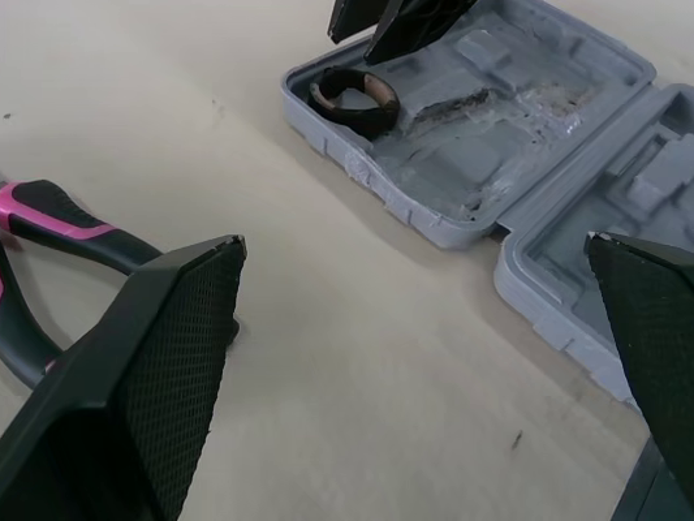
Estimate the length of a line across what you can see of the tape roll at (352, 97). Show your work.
Actual size ≈ 4.3 cm
Opposite edges: (317, 80), (397, 120)
Size in pixels = √((397 - 317)² + (120 - 80)²) = 89 px
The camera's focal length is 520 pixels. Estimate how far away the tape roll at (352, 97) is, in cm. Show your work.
Distance from the camera = focal length × actual size / size in pixels = 520 × 4.3 / 89 = 25.1 cm
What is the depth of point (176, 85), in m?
0.269
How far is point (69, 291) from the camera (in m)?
0.184
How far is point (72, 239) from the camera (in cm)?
18.7
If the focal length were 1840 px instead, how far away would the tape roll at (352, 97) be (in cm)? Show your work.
Distance from the camera = focal length × actual size / size in pixels = 1840 × 4.3 / 89 = 88.9 cm
